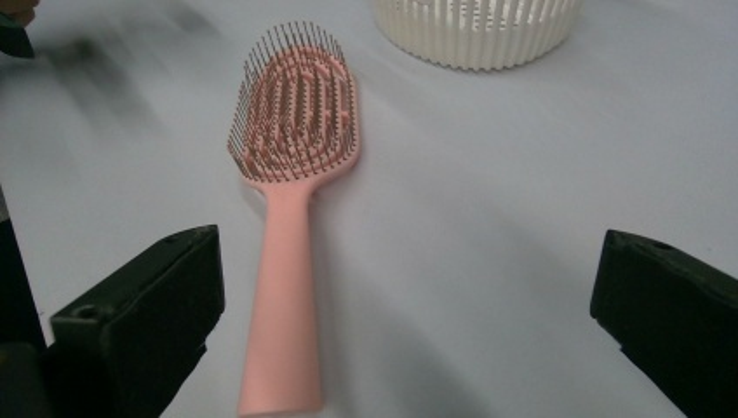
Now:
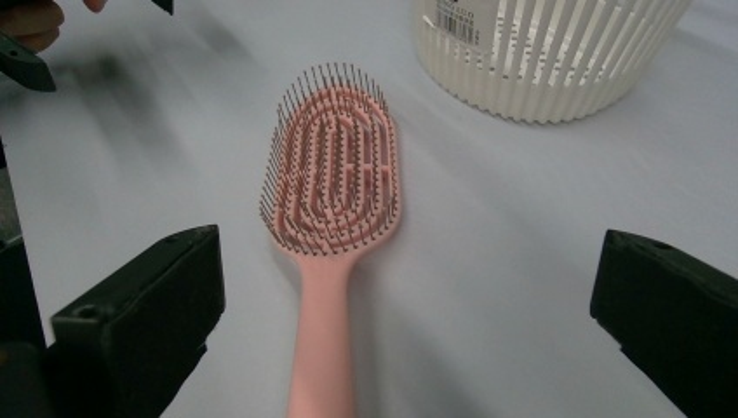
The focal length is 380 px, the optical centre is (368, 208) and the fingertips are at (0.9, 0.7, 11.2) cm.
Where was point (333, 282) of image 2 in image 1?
[295, 201]
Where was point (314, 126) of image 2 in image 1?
[279, 82]
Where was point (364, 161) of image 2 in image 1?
[325, 108]
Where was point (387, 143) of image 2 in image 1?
[346, 93]
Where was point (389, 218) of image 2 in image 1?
[347, 152]
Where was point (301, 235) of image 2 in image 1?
[268, 169]
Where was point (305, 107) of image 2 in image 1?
[270, 65]
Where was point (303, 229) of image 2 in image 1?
[270, 164]
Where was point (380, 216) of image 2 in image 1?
[339, 151]
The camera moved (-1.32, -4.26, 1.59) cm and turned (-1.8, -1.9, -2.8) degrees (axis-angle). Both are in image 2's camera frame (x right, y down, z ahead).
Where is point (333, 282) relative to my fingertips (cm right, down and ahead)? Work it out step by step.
Match in image 1: (295, 201)
Lens distortion: small
Corrected for the turn = (295, 201) rotated by (1.8, 1.9, 2.8) degrees = (309, 186)
Disparity in y = 186 - 282 = -96 px
Pixels from centre = 186 - 208 = -22 px
Depth = (focal length * move down - pixels from centre * move ahead) / disparity = (380 * (-4.26) - (-22) * 1.59) / (-96) = (-1618.8 - (-34.98)) / (-96) = -1583.82 / (-96) = 16.5 cm
Right of the camera = (x - centre x) * depth / focal length = (333 - 368) * 16.5 / 380 = -1.5 cm
Down from the camera = (y - centre y) * depth / focal length = (282 - 208) * 16.5 / 380 = 3.2 cm
Offset = (right, down, depth) - fingertips = (-1.5, 3.2, 16.5) - (0.9, 0.7, 11.2) = (-2.4, 2.5, 5.3) cm
Would closing now pinch that exact spot? no
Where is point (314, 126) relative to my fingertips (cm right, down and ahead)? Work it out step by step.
Match in image 1: (279, 82)
Lens distortion: small
Corrected for the turn = (279, 82) rotated by (1.8, 1.9, 2.8) degrees = (298, 66)
Disparity in y = 66 - 126 = -60 px
Pixels from centre = 66 - 208 = -142 px
Depth = (focal length * move down - pixels from centre * move ahead) / disparity = (380 * (-4.26) - (-142) * 1.59) / (-60) = (-1618.8 - (-225.78)) / (-60) = -1393.02 / (-60) = 23.2 cm
Right of the camera = (x - centre x) * depth / focal length = (314 - 368) * 23.2 / 380 = -3.3 cm
Down from the camera = (y - centre y) * depth / focal length = (126 - 208) * 23.2 / 380 = -5.0 cm
Offset = (right, down, depth) - fingertips = (-3.3, -5.0, 23.2) - (0.9, 0.7, 11.2) = (-4.2, -5.7, 12.0) cm
Would closing now pinch that exact spot? no
